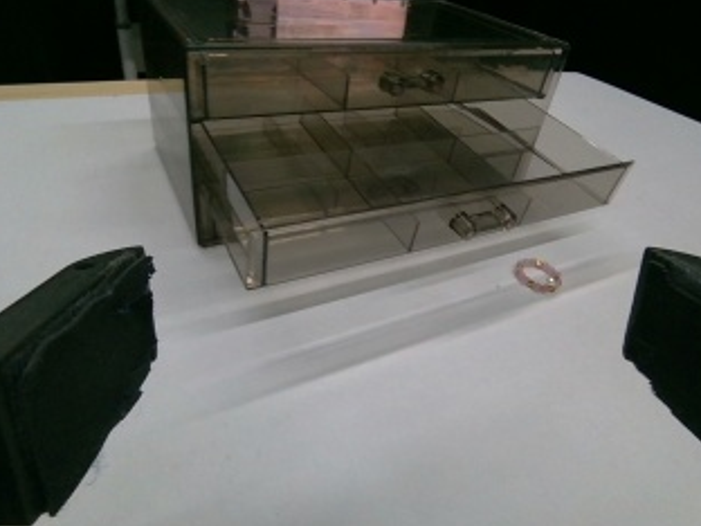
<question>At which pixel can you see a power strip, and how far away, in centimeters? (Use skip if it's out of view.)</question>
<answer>skip</answer>
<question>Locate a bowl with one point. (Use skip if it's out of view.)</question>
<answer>skip</answer>
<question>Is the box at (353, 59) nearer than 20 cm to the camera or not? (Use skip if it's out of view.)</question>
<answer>no</answer>
